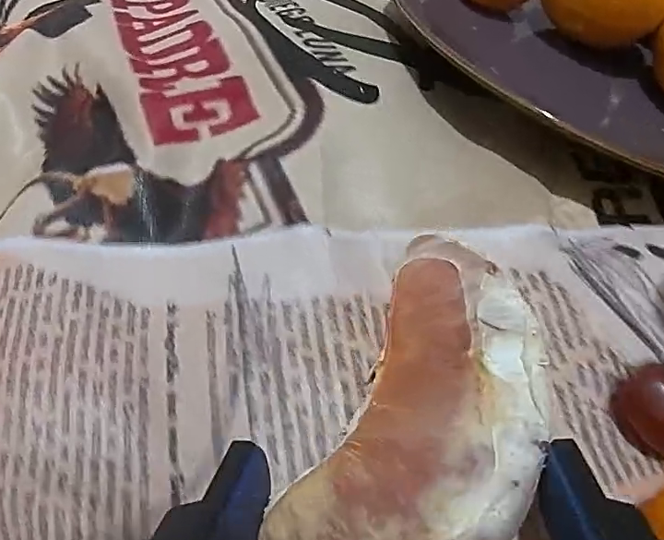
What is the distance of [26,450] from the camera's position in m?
0.116

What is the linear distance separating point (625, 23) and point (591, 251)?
11.2cm

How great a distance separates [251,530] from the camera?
9.7 cm

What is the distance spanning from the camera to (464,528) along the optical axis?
9.3 cm

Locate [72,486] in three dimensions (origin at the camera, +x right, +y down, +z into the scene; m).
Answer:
(-0.061, 0.047, 0.113)

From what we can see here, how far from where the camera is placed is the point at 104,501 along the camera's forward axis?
0.370ft

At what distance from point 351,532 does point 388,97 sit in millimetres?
144

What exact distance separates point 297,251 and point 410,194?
3.9 centimetres

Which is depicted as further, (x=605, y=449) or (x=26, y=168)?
(x=26, y=168)

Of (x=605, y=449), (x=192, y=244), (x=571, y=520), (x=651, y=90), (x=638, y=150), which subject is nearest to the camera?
(x=571, y=520)

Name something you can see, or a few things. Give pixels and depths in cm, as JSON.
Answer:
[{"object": "dark red fruit", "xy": [659, 410], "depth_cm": 12.0}, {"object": "pink peeled grapefruit wedge", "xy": [415, 451], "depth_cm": 10.4}]

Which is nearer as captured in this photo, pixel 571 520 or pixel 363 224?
pixel 571 520

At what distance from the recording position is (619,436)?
12.8cm

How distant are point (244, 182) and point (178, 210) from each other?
0.070ft

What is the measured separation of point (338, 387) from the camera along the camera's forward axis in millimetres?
134

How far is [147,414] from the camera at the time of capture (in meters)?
0.128

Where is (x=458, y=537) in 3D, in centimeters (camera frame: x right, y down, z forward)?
(2.2, 4.8, 9.2)

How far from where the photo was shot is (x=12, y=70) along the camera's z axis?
188mm
